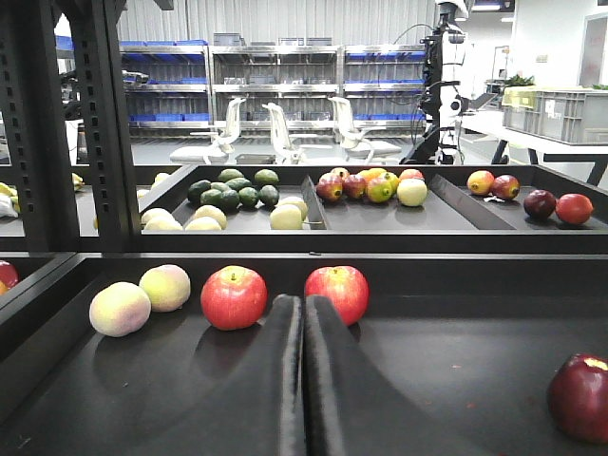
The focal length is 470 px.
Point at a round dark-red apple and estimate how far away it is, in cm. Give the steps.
Position in the image: (235, 294)
Endpoints: (200, 301), (267, 292)
Size in pixels = √((267 - 200)² + (301 - 292)²) = 68 px
Physical size ≈ 9.8 cm
Distance from the camera = focal length · physical size / size in pixels = 470 · 9.8 / 68 = 67.7 cm
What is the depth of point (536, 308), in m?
0.773
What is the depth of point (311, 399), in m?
0.098
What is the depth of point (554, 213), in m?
1.236
